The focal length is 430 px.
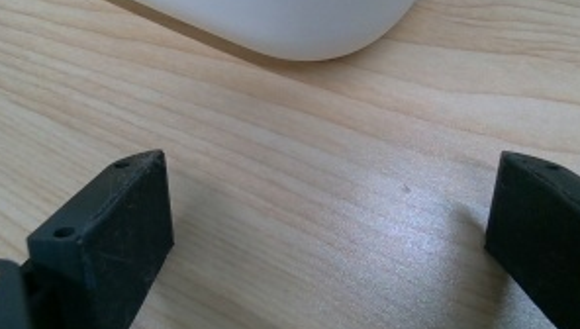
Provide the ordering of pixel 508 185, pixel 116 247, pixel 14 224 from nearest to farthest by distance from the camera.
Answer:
pixel 116 247 → pixel 508 185 → pixel 14 224

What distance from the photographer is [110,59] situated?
127mm

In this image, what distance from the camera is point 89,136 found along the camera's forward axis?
11.5cm

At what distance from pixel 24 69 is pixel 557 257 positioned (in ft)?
0.465

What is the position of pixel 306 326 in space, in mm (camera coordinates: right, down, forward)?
(4, 35, 93)

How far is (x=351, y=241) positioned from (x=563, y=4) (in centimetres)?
11.1

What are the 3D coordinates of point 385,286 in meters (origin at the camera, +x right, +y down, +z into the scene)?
(0.022, 0.028, 0.097)

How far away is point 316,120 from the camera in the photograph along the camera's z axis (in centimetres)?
11.7

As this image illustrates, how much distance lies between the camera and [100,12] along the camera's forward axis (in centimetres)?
13.6

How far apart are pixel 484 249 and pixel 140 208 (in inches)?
3.09

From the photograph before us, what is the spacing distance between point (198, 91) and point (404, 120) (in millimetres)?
59

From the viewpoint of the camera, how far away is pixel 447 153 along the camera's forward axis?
0.370 ft

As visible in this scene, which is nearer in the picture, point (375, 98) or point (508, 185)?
point (508, 185)

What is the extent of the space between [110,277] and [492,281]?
8.2 cm

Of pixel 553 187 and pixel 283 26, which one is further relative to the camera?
pixel 283 26

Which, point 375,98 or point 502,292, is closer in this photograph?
point 502,292

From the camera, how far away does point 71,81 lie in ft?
0.404

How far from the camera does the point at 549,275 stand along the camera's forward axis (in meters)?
0.072

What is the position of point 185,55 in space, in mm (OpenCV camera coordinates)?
(-31, -33, 128)

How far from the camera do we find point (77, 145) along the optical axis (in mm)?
114

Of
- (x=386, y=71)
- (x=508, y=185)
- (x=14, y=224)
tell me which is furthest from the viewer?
(x=386, y=71)

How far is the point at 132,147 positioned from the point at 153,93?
0.018 meters

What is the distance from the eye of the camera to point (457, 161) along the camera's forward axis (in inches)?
4.40
